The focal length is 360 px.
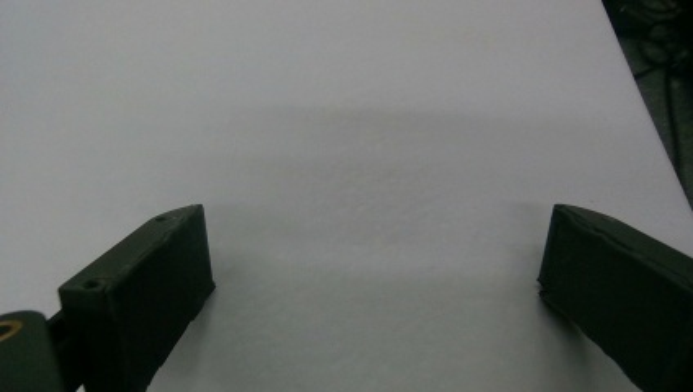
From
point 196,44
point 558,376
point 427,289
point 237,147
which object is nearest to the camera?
point 558,376

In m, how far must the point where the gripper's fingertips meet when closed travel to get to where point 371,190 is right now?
0.02

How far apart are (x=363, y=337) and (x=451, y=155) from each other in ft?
0.24

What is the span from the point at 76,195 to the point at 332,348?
11.0 cm

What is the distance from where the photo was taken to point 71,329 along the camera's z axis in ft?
0.19

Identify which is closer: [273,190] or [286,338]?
[286,338]

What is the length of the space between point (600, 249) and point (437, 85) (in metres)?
0.10

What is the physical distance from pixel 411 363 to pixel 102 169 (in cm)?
13.2

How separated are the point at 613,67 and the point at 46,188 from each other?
0.769 ft

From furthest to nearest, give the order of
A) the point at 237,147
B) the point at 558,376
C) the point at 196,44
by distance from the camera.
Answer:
the point at 196,44 → the point at 237,147 → the point at 558,376

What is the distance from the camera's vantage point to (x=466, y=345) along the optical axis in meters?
0.11

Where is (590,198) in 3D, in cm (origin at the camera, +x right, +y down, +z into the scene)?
(8.2, 0.1, 11.8)

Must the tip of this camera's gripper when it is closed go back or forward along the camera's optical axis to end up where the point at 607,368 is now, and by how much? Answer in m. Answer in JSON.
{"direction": "back", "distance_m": 0.026}

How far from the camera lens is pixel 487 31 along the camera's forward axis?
160 mm

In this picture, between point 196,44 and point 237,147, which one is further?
point 196,44

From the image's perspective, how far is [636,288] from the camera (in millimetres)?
66

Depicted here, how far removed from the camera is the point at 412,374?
10.4 cm

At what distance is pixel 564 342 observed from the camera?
0.292 feet

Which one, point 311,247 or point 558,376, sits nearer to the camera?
point 558,376

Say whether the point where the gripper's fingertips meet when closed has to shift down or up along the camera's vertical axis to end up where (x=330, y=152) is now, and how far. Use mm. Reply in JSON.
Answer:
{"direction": "up", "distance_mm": 23}

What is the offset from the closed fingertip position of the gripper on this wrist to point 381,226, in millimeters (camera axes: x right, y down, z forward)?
(4, 4, 12)

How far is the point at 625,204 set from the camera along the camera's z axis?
121 mm

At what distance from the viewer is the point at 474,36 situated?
0.521 feet

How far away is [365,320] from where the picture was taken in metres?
0.11

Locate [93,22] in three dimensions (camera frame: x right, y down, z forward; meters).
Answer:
(-0.123, -0.085, 0.173)

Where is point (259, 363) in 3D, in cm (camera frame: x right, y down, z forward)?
(-2.6, 5.0, 10.6)
